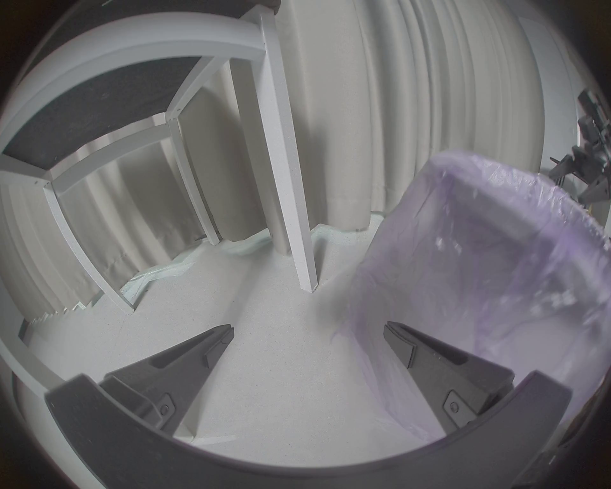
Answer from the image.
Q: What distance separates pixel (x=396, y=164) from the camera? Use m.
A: Close to 0.35 m.
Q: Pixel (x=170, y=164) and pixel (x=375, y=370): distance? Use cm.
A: The distance is about 65 cm.
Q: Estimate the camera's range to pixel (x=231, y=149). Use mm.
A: Around 329 mm.
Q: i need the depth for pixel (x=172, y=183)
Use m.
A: 0.38 m.
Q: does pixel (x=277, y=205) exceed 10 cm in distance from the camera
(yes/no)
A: yes
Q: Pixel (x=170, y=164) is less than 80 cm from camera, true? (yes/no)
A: yes
